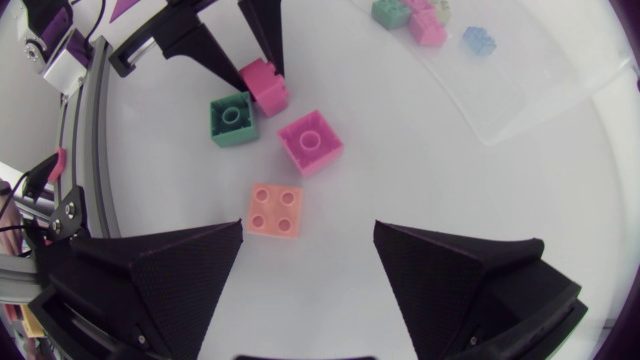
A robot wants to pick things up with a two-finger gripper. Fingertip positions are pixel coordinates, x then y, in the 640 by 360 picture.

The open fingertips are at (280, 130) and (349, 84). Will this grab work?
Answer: No

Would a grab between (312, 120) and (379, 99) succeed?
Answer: No

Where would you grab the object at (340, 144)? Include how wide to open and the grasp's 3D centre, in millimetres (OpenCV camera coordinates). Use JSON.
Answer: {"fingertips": [[276, 168], [343, 131]], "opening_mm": 54, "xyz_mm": [0, -13, 158]}

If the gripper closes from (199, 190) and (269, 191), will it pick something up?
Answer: No

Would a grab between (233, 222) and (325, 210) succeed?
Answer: Yes

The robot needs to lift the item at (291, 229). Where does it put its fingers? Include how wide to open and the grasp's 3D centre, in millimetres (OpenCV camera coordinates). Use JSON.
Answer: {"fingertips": [[239, 207], [319, 217]], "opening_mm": 54, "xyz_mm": [-22, 29, 146]}

